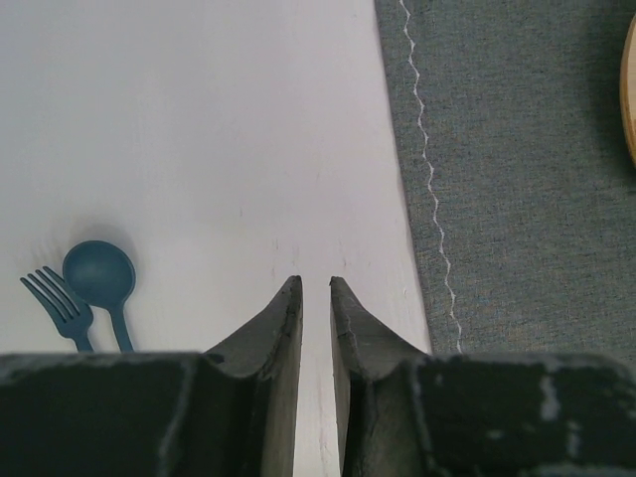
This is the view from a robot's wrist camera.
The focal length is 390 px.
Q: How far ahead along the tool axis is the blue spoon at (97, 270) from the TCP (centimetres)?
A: Approx. 5.7 cm.
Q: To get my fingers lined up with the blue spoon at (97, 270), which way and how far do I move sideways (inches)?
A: Left 5.3 in.
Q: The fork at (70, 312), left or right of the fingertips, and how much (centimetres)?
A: Left 16.0 cm.
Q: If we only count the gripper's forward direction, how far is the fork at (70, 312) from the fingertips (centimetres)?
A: Approx. 4.2 cm.
